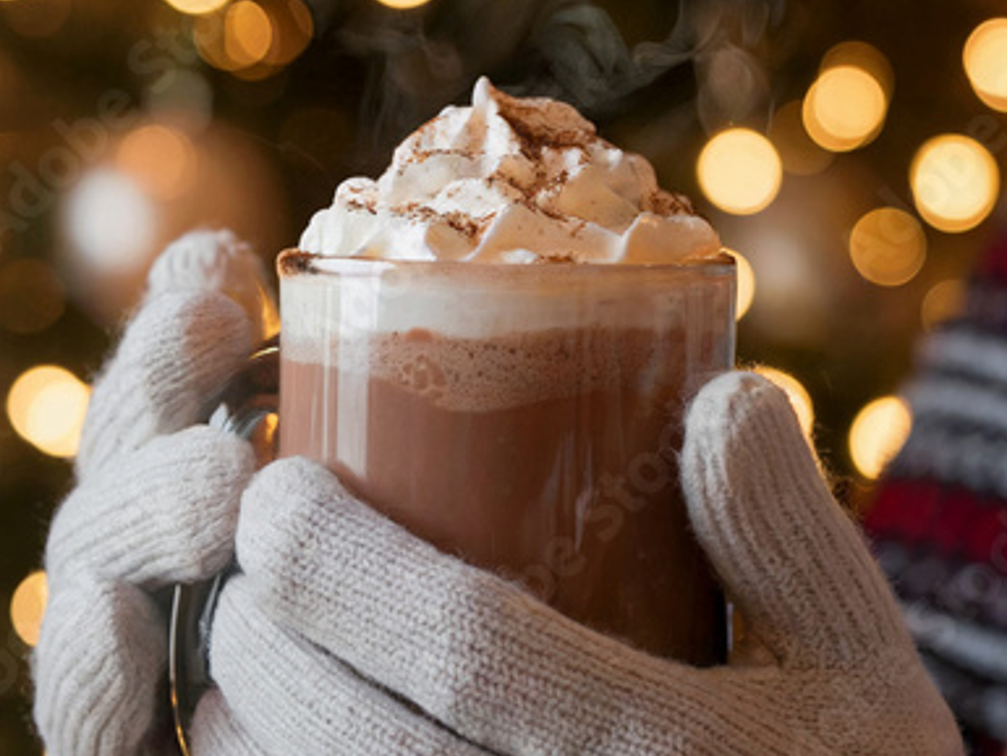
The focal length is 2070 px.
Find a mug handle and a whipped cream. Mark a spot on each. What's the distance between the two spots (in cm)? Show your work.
Mug handle: at (202, 597), depth ≈ 38.2 cm
Whipped cream: at (511, 194), depth ≈ 35.4 cm
Difference across the image ≈ 9.1 cm
Depth difference = 38.2 - 35.4 = 2.8 cm
Distance = sqrt(difference across the image^2 + depth difference^2) = sqrt(9.1^2 + 2.8^2) = 9.5 cm
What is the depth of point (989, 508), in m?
0.536
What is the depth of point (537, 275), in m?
0.336
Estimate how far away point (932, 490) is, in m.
0.549
